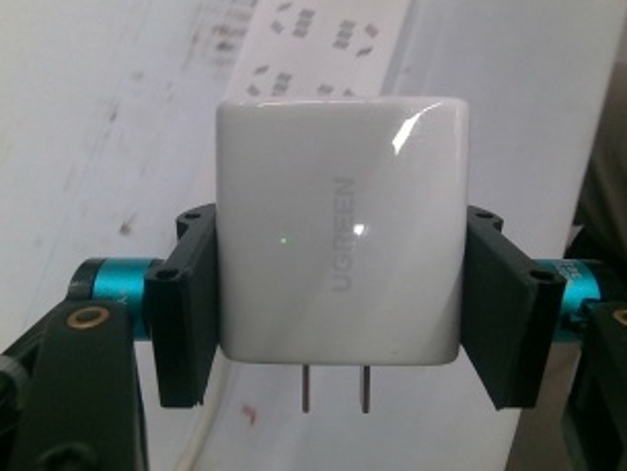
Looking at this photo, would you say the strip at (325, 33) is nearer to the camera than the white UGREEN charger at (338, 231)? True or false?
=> False
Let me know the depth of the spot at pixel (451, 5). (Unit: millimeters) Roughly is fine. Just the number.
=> 291
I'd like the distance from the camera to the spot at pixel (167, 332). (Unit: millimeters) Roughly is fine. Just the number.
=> 76
